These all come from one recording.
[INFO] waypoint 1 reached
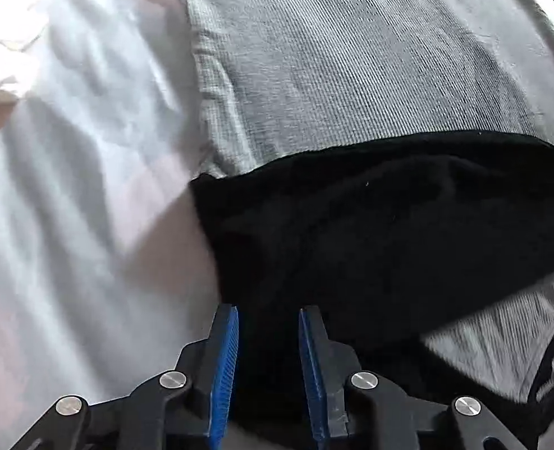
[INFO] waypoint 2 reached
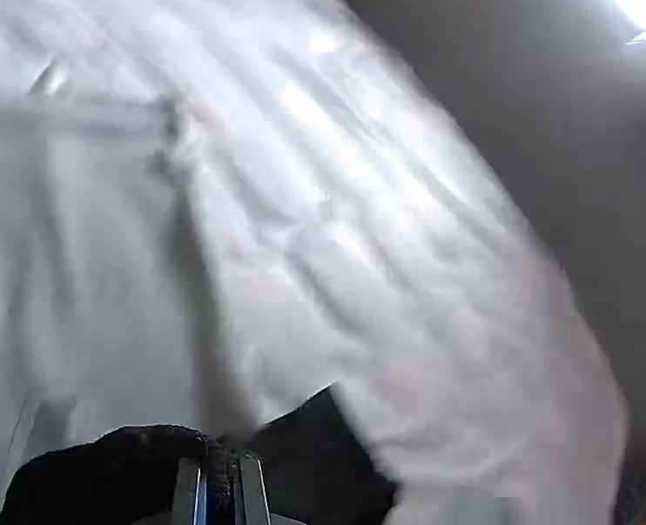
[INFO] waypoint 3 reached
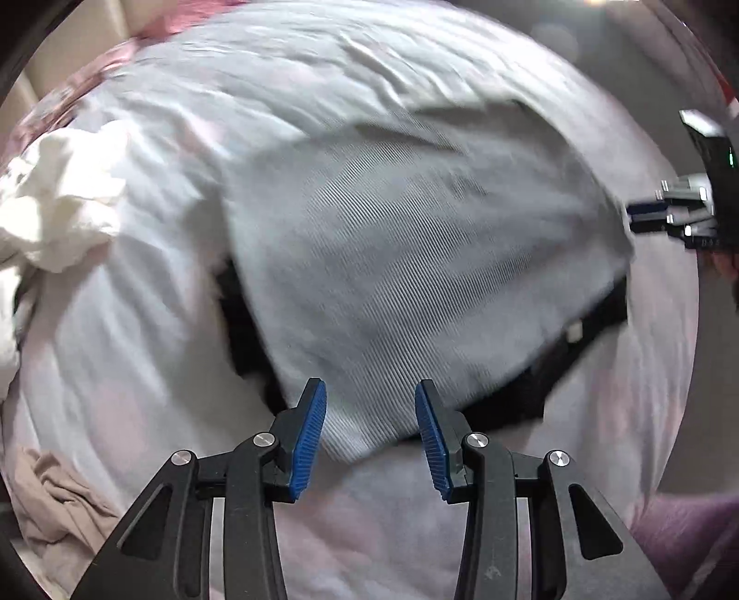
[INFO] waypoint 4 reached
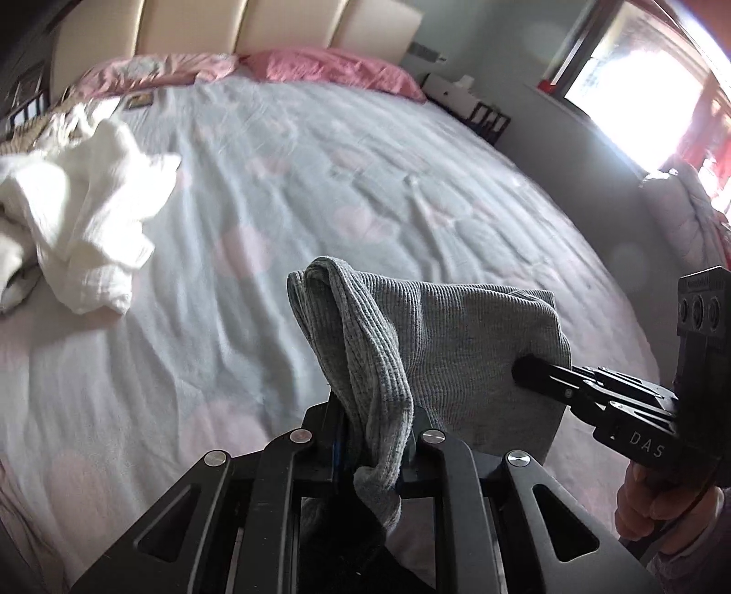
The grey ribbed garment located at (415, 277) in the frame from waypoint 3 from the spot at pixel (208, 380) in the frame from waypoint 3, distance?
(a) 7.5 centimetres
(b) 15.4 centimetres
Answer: b
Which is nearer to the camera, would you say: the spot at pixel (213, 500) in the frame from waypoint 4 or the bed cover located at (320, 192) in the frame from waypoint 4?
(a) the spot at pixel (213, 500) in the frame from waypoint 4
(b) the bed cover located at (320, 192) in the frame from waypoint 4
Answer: a
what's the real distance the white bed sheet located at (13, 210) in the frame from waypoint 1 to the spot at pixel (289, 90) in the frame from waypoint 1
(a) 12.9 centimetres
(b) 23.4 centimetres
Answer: b
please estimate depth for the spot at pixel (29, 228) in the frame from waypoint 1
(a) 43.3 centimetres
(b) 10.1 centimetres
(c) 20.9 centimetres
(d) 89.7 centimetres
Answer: c
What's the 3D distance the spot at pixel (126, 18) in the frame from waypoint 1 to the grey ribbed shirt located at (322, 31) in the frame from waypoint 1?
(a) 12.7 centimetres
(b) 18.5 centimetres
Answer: b
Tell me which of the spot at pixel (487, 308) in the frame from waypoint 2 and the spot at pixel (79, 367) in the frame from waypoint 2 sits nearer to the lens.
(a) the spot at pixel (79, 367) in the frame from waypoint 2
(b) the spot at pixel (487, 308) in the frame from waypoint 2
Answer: a
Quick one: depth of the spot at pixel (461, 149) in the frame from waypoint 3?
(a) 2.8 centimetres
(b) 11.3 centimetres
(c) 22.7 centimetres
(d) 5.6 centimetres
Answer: c
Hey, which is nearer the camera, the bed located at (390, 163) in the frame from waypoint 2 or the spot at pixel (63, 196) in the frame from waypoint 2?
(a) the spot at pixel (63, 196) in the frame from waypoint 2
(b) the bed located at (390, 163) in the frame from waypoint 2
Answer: a
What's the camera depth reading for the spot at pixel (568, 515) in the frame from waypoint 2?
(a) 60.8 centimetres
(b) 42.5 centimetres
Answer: a
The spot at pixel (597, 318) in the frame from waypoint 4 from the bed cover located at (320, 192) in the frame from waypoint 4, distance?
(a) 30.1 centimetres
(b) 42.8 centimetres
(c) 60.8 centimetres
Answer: c
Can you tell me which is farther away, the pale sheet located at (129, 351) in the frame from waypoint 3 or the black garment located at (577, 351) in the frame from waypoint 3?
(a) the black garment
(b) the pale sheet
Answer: a
